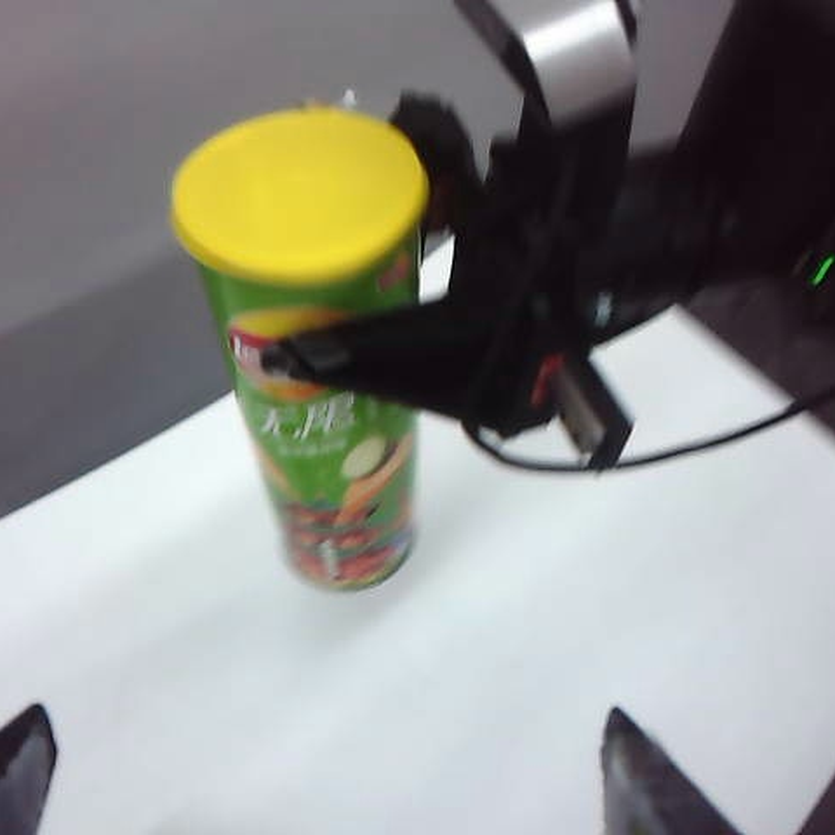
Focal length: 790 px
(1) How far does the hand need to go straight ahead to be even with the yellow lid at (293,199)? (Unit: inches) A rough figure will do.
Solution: 6in more.
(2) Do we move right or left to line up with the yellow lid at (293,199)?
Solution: Should be left.
